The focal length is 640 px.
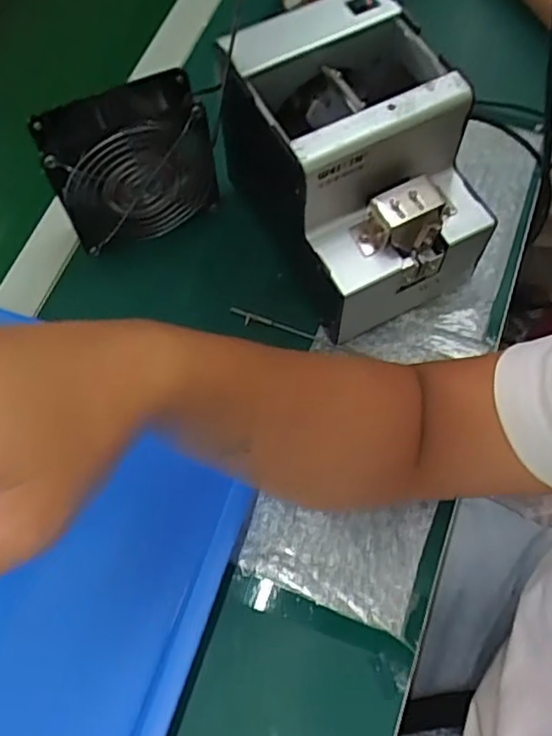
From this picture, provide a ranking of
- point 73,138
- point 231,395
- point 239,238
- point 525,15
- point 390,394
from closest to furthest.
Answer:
1. point 231,395
2. point 390,394
3. point 73,138
4. point 239,238
5. point 525,15

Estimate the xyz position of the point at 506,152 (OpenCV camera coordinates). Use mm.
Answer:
(199, -186, 557)

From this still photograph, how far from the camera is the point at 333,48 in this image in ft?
1.394

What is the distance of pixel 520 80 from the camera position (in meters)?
0.794

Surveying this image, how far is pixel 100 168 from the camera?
1.484ft

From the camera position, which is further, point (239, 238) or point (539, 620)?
point (239, 238)

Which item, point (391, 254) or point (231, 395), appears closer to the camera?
point (231, 395)

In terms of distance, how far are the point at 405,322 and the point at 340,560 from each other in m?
0.185

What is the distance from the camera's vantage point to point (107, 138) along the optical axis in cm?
43.1

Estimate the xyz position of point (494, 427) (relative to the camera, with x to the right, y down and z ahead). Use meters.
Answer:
(0.118, 0.032, 0.347)

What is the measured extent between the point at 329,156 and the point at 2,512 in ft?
0.916

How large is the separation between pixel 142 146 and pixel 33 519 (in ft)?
1.050

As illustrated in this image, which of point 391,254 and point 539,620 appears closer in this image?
point 539,620

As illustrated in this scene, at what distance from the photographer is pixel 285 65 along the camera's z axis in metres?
0.415

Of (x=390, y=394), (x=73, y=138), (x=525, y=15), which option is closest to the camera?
(x=390, y=394)

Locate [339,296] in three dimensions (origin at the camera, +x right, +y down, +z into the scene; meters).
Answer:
(0.042, -0.046, 0.420)

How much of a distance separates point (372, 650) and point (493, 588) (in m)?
0.191

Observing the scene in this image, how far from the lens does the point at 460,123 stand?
418 millimetres

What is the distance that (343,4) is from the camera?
1.433 ft

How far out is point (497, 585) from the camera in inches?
21.70

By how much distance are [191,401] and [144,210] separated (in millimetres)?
304

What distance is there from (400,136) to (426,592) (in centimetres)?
29.1

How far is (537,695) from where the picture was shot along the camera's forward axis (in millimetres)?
369
